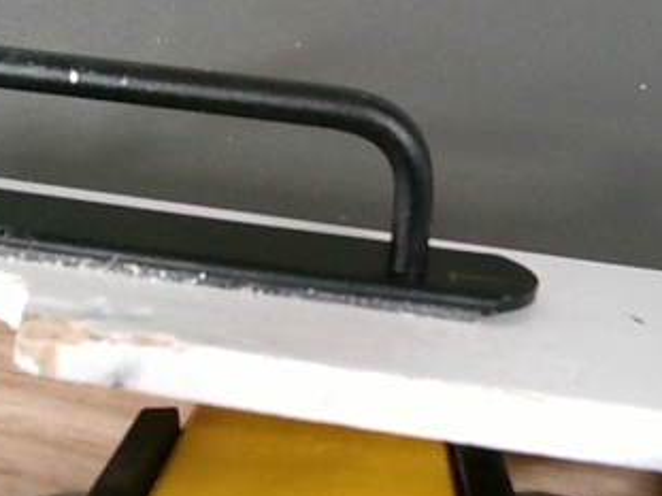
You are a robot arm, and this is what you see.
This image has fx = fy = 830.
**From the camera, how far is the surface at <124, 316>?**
About 5.0 inches.

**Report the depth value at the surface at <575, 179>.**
About 11.5 inches.

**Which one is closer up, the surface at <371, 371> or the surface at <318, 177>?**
The surface at <371, 371>.

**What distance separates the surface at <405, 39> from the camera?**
About 11.2 inches.

